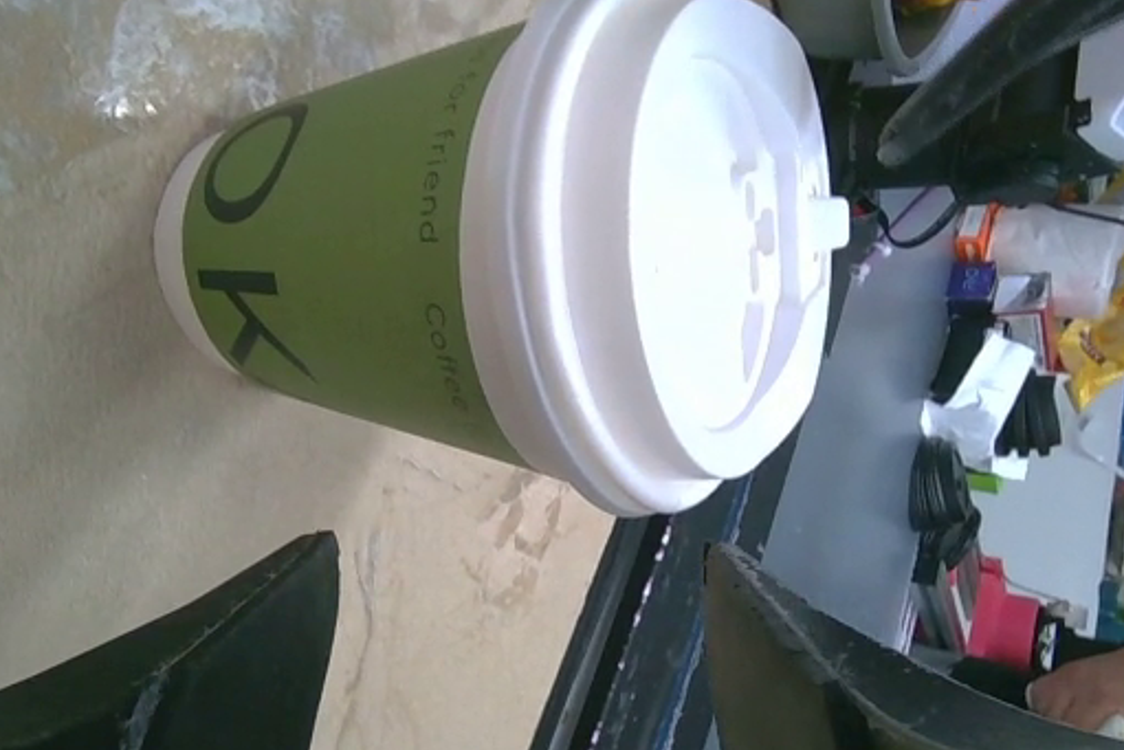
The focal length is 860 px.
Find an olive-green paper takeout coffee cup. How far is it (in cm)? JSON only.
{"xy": [533, 245], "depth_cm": 11.2}
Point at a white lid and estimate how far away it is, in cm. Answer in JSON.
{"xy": [649, 300], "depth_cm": 11.8}
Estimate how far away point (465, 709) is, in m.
0.29
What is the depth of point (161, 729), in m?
0.08
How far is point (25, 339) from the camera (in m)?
0.16
